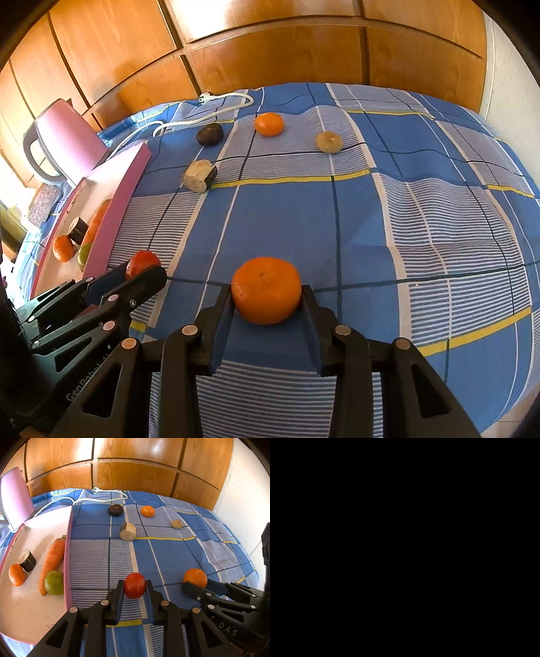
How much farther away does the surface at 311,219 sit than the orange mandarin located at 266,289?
approximately 2.3 inches
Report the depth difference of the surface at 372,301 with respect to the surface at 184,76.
approximately -9.4 inches
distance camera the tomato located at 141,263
approximately 5.0 inches
